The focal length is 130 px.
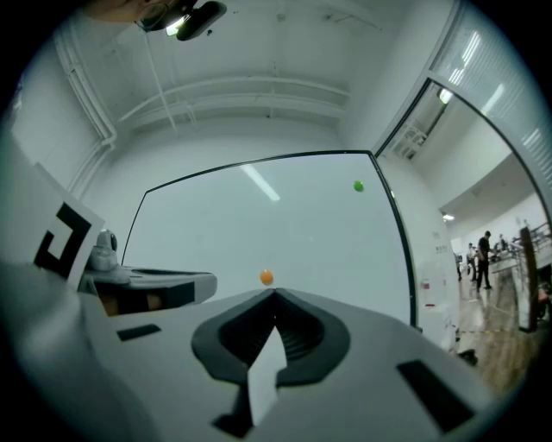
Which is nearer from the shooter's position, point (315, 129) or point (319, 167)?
point (319, 167)

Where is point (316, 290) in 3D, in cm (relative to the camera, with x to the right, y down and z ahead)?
(8.6, 15.6, 26.8)

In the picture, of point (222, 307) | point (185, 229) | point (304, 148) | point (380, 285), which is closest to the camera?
point (222, 307)

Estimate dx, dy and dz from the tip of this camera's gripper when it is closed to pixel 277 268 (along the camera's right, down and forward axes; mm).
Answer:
(5, 62, 199)

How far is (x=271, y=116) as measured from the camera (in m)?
1.844

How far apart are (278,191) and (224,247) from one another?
0.759ft

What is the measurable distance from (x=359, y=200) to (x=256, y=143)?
161.7 centimetres

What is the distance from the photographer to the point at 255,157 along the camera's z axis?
1.438 m

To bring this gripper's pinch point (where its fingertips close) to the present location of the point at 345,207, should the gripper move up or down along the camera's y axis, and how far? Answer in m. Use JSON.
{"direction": "up", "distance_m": 0.091}

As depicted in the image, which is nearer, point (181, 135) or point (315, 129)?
point (181, 135)

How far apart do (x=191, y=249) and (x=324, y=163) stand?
1.730 ft

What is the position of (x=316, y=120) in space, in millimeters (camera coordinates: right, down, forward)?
(666, -1766, 1904)

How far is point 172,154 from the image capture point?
4.387 feet

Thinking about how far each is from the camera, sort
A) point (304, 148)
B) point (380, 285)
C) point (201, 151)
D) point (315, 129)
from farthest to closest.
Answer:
point (315, 129)
point (304, 148)
point (201, 151)
point (380, 285)

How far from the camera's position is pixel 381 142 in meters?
1.027

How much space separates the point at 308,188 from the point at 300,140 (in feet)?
5.572

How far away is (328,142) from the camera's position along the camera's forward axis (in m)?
1.758

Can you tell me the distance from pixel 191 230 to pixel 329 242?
1.413ft

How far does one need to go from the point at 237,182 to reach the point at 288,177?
0.599 feet

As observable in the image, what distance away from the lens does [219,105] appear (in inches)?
55.27

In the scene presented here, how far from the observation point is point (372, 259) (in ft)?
0.881

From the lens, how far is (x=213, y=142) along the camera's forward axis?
148.0 centimetres

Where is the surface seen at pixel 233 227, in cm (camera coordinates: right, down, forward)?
(-13.2, 1.8, 37.4)

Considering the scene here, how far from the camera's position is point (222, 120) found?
170.3 centimetres

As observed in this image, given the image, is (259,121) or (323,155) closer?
(323,155)

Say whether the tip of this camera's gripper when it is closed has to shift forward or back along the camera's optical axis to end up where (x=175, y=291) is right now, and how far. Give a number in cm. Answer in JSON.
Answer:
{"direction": "back", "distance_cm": 3.1}

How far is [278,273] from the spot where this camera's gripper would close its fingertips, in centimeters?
20.7
